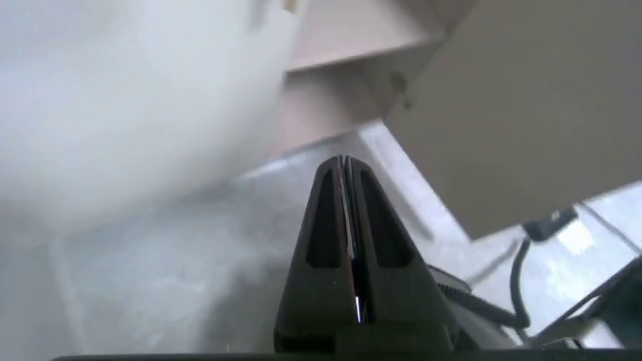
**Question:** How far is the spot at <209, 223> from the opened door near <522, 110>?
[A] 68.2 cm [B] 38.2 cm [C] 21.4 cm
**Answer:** [A] 68.2 cm

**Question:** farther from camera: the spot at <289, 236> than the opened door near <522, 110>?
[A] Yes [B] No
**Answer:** [A] Yes

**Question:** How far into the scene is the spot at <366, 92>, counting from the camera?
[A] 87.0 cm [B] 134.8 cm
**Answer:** [A] 87.0 cm

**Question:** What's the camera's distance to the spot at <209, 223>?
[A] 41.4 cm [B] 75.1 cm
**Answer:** [B] 75.1 cm

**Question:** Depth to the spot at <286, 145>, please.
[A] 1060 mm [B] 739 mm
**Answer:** [B] 739 mm

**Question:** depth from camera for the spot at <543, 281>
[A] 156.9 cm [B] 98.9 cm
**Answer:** [B] 98.9 cm

